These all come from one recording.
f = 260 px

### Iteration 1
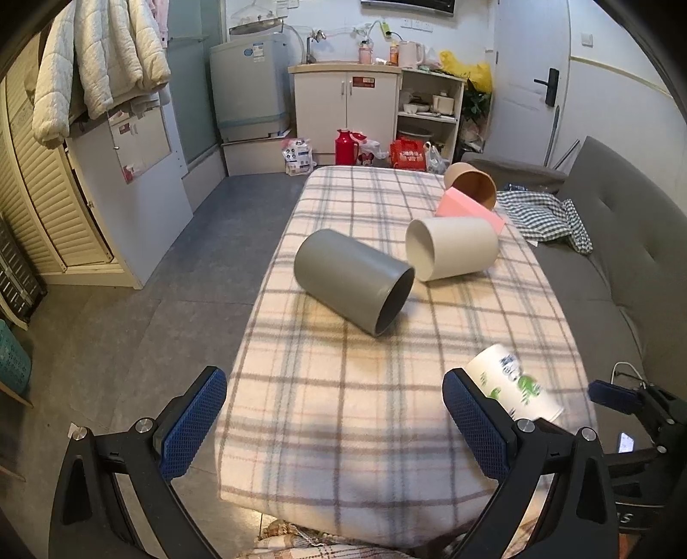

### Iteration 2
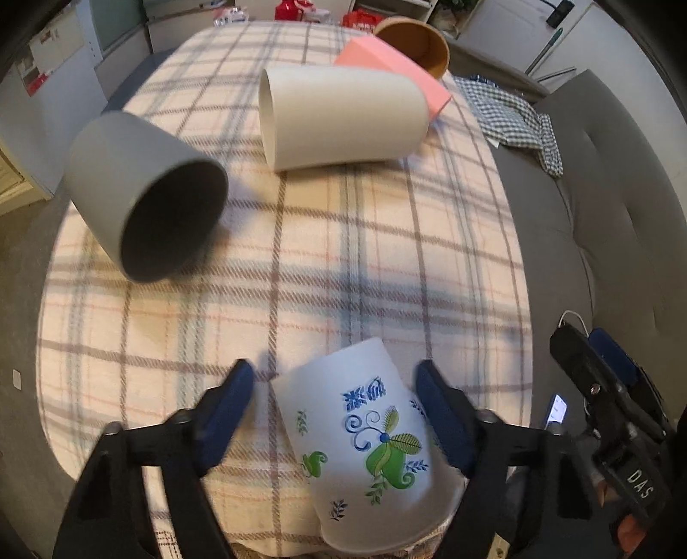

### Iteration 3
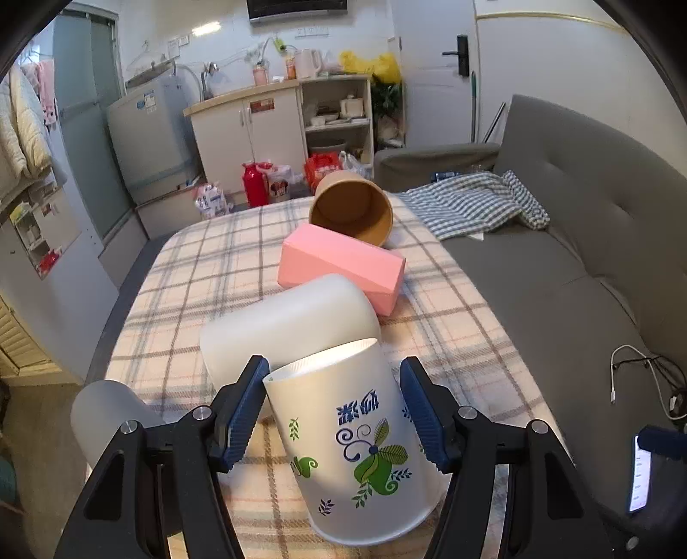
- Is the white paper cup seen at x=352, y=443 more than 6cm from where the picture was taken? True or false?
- True
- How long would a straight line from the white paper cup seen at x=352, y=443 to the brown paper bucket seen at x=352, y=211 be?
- Approximately 29.0cm
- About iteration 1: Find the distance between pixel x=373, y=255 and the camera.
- Approximately 22.9cm
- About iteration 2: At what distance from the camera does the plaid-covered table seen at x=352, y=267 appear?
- Approximately 16.0cm
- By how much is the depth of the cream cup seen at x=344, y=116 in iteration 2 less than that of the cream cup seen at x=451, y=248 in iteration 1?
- 13.6cm
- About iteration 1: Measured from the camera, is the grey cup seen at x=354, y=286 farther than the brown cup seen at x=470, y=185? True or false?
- False
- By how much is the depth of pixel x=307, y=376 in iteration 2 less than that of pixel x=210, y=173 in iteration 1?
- 150.7cm
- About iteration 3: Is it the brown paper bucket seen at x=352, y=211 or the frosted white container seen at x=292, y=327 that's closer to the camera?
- The frosted white container
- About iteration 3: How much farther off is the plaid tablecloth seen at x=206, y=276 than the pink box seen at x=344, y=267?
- Approximately 9.8cm
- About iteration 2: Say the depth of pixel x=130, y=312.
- Approximately 12.5cm
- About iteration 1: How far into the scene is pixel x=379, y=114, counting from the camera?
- Approximately 152.4cm
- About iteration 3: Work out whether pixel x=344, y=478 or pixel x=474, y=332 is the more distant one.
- Pixel x=474, y=332
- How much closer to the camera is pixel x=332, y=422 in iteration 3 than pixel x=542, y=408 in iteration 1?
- 4.6cm
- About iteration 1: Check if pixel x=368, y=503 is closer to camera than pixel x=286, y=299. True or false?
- True
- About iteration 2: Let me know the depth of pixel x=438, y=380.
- Approximately 9.5cm
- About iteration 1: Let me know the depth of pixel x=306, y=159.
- Approximately 168.9cm
